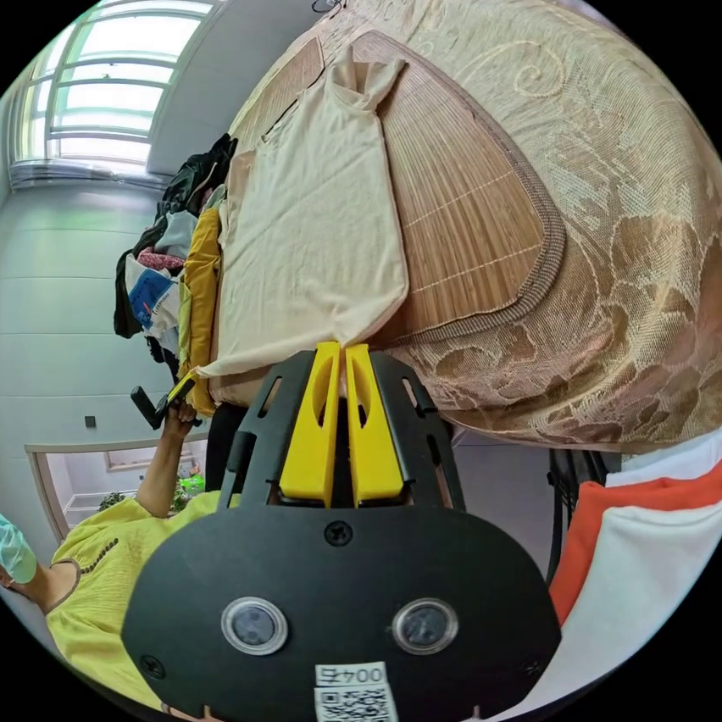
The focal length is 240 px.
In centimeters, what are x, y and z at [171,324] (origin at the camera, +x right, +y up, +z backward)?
(-77.8, 15.0, -77.1)

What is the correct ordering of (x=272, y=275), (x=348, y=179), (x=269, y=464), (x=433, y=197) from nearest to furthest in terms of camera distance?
(x=269, y=464)
(x=433, y=197)
(x=348, y=179)
(x=272, y=275)

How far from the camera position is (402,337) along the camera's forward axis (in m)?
0.210

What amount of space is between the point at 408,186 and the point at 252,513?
0.272 meters

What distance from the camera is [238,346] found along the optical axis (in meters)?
0.485

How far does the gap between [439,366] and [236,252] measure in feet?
1.898

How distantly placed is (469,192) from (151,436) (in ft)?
8.299

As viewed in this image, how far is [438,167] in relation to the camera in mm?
174

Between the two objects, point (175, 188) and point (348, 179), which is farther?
point (175, 188)

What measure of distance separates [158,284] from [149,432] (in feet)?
5.521

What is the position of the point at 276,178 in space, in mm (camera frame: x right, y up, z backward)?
(-172, 388, -392)

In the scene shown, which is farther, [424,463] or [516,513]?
[516,513]

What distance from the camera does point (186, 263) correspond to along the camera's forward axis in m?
0.605

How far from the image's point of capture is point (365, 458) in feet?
0.225

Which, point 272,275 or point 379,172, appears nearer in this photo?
point 379,172

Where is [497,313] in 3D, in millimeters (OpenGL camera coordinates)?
(97, 33, -152)

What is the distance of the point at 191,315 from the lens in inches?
25.88

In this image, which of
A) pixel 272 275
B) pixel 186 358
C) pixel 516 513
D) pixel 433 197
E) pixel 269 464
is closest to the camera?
pixel 269 464

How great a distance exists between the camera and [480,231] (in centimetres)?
15.6

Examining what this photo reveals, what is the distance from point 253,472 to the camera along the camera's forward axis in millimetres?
61

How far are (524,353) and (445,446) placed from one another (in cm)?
12.0

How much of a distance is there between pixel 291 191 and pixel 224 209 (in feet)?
1.540

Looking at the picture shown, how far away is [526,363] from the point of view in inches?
5.90
